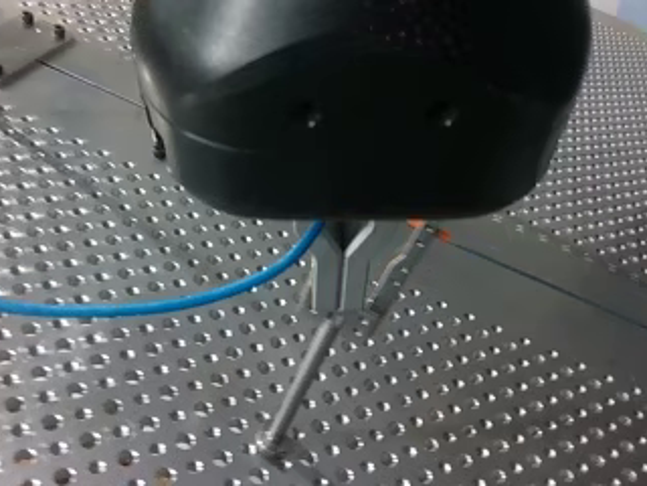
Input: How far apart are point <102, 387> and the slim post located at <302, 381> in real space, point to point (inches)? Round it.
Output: Roughly 4 inches.
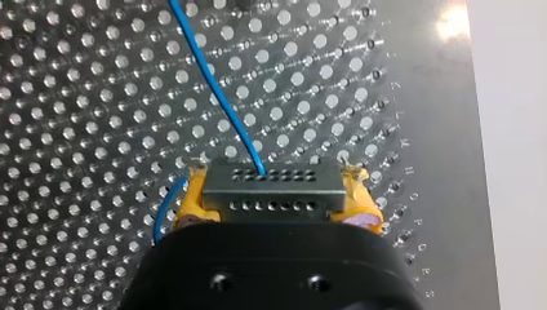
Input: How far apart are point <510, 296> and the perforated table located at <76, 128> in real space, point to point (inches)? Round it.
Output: Roughly 14 inches.
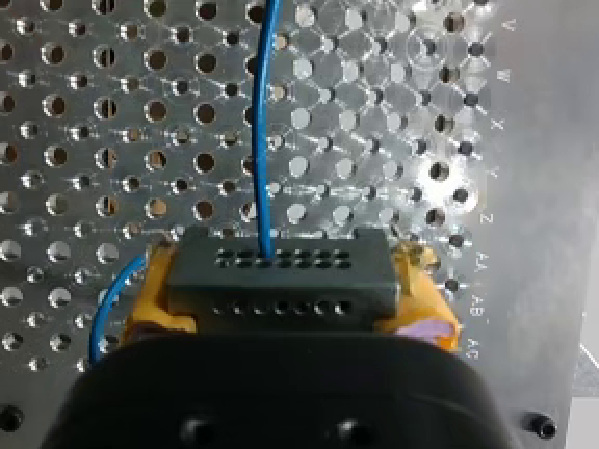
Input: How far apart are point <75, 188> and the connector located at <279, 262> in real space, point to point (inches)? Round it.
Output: Roughly 6 inches.
